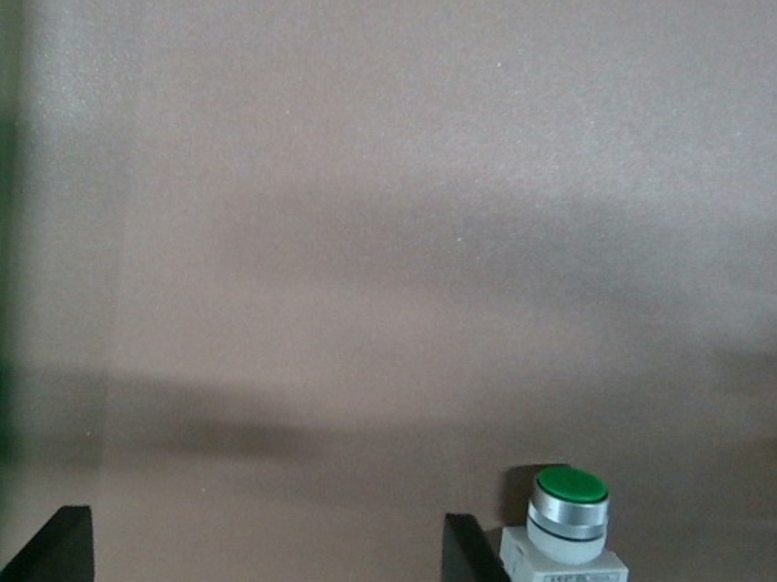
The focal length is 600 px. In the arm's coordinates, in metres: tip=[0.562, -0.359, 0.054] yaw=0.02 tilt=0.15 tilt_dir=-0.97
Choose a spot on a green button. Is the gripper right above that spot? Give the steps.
Green button: pixel (568, 484)
Going straight down, the gripper lands at: (264, 453)
Offset right in the image ~ 0.113 m
Offset up in the image ~ -0.013 m
Image right, in the arm's axes = (cos(yaw), sin(yaw)) = (cos(0.02), sin(0.02)) = (1.000, 0.020)
Image up, in the arm's axes = (-sin(yaw), cos(yaw)) = (-0.020, 1.000)
Move = offset right * image right + offset up * image up = 0.113 * (1.000, 0.020) + (-0.013) * (-0.020, 1.000) = (0.113, -0.011) m
New position = tip + move = (0.562, -0.359) + (0.113, -0.011) = (0.675, -0.370) m
Distance to move = sqrt(0.113**2 + (-0.011)**2) = 0.114 m
Lined up (within 0.02 m)? 0.114 >= 0.02, so no
